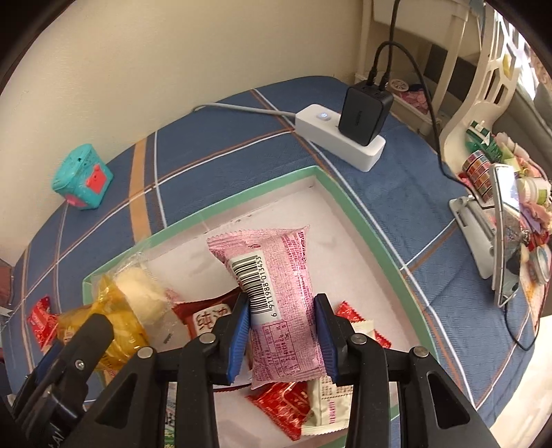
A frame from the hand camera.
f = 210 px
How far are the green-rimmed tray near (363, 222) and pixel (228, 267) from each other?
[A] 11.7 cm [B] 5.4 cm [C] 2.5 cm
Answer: [A]
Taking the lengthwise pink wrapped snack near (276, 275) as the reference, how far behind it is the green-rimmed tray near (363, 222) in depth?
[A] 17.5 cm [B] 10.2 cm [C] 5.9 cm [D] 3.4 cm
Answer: [C]
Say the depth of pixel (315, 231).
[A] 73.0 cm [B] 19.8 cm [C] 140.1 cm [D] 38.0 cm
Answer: [B]
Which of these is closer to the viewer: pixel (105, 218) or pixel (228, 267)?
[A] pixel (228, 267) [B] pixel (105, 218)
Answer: [A]
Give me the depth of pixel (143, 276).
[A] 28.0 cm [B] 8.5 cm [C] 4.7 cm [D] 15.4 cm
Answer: [D]
